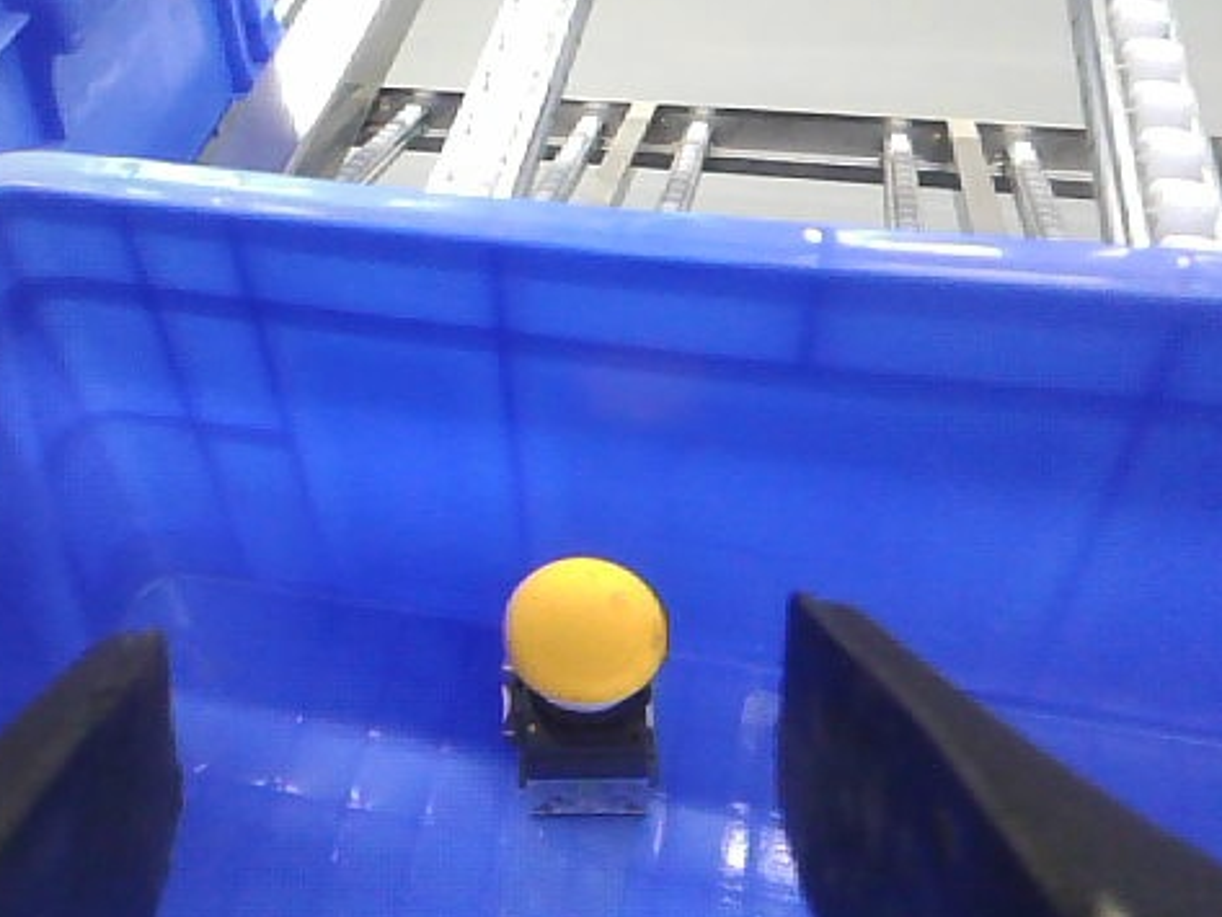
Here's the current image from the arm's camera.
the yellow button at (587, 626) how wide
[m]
0.037 m
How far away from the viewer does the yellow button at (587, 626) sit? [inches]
11.5 in
